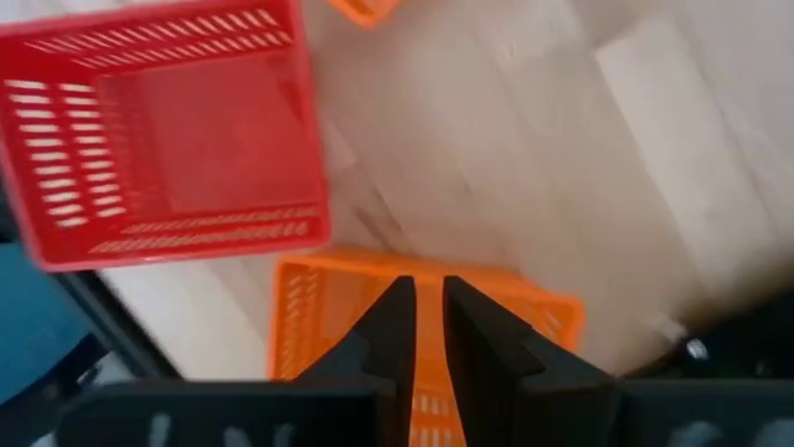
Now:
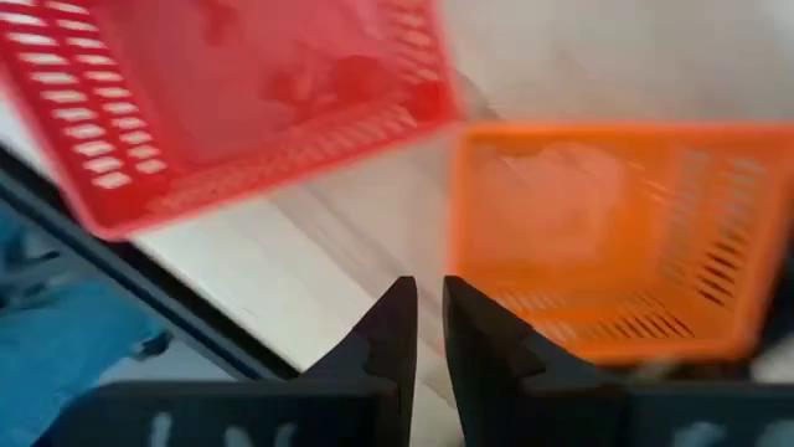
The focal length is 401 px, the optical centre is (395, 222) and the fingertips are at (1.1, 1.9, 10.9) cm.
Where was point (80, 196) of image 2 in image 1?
[36, 231]
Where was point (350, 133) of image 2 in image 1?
[260, 227]
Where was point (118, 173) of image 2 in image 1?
[77, 215]
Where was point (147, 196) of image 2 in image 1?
[98, 238]
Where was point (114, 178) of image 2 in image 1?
[72, 219]
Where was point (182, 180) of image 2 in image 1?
[136, 227]
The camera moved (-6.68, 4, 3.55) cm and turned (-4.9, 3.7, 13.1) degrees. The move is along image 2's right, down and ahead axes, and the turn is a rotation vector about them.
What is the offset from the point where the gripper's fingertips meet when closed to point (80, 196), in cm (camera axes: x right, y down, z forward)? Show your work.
Same point in image 1: (36, 231)
Lens distortion: small
With the camera's turn undone = (36, 231) rotated by (4.9, -3.7, -13.1) degrees = (-2, 285)
Shift in y = 285 - 196 = 89 px
Pixels from centre = 285 - 222 = 63 px
Depth = (focal length * move down - pixels from centre * move ahead) / shift = (401 * 4 - 63 * 3.55) / 89 = (1604 - 223.65) / 89 = 1380.35 / 89 = 15.5 cm
Right of the camera ~ -12.4 cm
Down from the camera ~ -1.0 cm
Offset = (right, down, depth) - fingertips = (-12.4, -1.0, 15.5) - (1.1, 1.9, 10.9) = (-13.5, -2.9, 4.6) cm
Between the fingers? no
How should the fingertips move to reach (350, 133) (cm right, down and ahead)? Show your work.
Same point in image 1: (260, 227)
Lens distortion: small
With the camera's turn undone = (260, 227) rotated by (4.9, -3.7, -13.1) degrees = (232, 227)
Shift in x = 232 - 350 = -118 px
Pixels from centre = 232 - 395 = -163 px
Depth = (focal length * move right - pixels from centre * move ahead) / shift = (401 * (-6.68) - (-163) * 3.55) / (-118) = (-2678.68 - (-578.65)) / (-118) = -2100.03 / (-118) = 17.8 cm
Right of the camera = (x - centre x) * depth / focal length = (350 - 395) * 17.8 / 401 = -2.0 cm
Down from the camera = (y - centre y) * depth / focal length = (133 - 222) * 17.8 / 401 = -4.0 cm
Offset = (right, down, depth) - fingertips = (-2.0, -4.0, 17.8) - (1.1, 1.9, 10.9) = (-3.1, -5.9, 6.9) cm
Between the fingers? no
